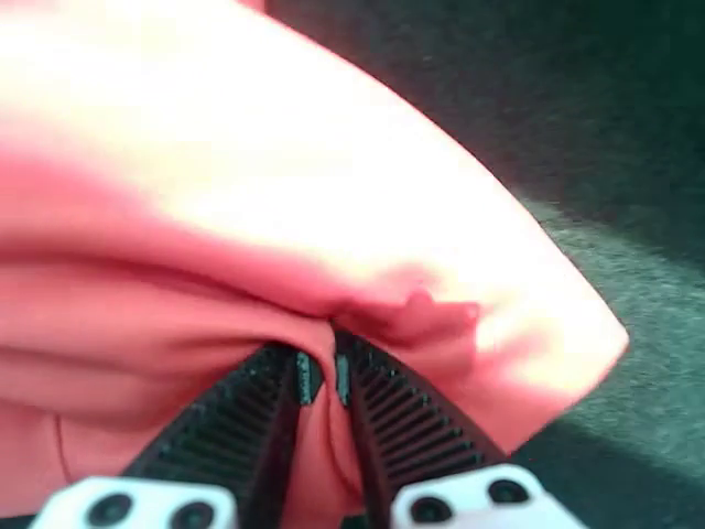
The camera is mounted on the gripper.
depth from camera for the spot at <366, 374>
(Unit: millimetres) A rough figure will do. Digits only.
111

Given the spot at <640, 109> and the spot at <523, 462>, return the one closer to the camera.
spot at <640, 109>

Give me the direct distance from the spot at <594, 147> to the spot at <640, 109>. (Unit: millimetres) A rough figure will do. Digits only.
17

So how far away from us is the spot at <594, 147> in this picture? (Unit: millimetres) A rough figure will do. Digits only.
149

Report the depth value at the spot at <687, 375>. (Unit: millimetres) A rough figure will do. Digits only.
171

how far between the spot at <523, 462> and the spot at <366, 374>
(Unit: millimetres) A rough figure will do. Digits only.
106

Camera-to-spot at <629, 89> range? (Unit: millimetres) A rough figure will do. Digits only.
146

What's the distance from my viewpoint to the spot at <575, 237>? (Unit: millimetres) A rough figure will do. Digits only.
157

